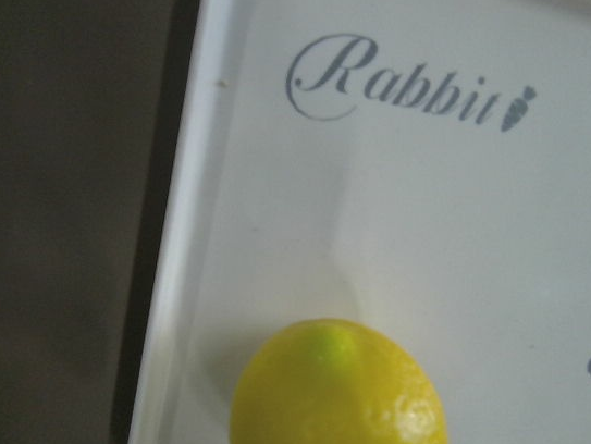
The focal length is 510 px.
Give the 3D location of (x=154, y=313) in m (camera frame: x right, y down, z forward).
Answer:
(-0.047, 0.031, 0.168)

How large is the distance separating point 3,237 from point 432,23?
0.148m

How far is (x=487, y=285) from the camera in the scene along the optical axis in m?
0.198

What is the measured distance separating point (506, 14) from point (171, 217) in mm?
127

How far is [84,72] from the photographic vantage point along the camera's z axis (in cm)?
14.3

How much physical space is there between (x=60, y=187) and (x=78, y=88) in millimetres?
30

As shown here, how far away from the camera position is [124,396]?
17.5 cm

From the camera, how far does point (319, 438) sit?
4.94 inches

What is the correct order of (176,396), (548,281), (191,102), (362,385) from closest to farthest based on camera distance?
(362,385), (191,102), (176,396), (548,281)

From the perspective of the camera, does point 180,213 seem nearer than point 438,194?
Yes

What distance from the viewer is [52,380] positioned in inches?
6.57

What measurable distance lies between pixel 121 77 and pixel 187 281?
0.219 ft

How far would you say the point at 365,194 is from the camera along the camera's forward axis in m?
0.174

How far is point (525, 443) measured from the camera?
0.750 feet

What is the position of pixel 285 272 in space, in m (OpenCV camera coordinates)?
(-0.003, 0.018, 0.176)

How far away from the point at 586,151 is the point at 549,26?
0.163 ft

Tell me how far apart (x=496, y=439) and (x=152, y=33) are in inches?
8.41

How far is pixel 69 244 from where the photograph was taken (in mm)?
156

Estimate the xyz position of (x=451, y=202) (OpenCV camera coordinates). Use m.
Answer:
(0.056, -0.007, 0.183)

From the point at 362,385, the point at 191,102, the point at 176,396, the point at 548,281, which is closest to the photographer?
the point at 362,385

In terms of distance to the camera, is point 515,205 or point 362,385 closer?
point 362,385

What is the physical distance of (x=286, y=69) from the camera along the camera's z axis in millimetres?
155

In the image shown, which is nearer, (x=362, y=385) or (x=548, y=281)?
(x=362, y=385)
